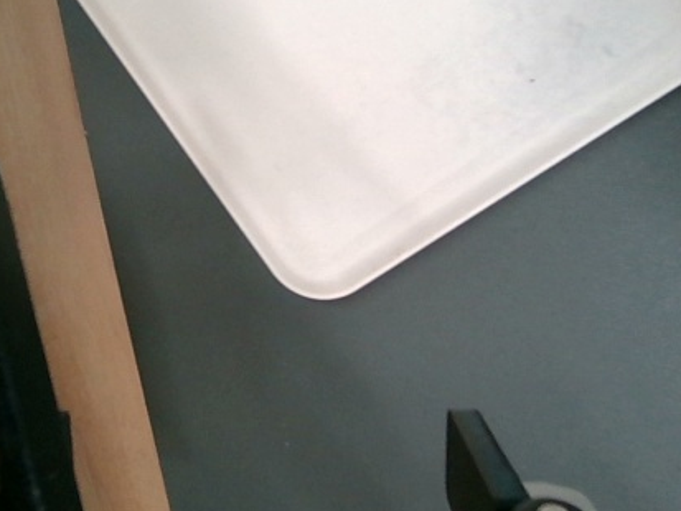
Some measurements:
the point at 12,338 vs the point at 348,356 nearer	The point at 12,338
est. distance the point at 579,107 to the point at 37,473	31.6cm
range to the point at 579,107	34.1cm
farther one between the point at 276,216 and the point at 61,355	The point at 276,216
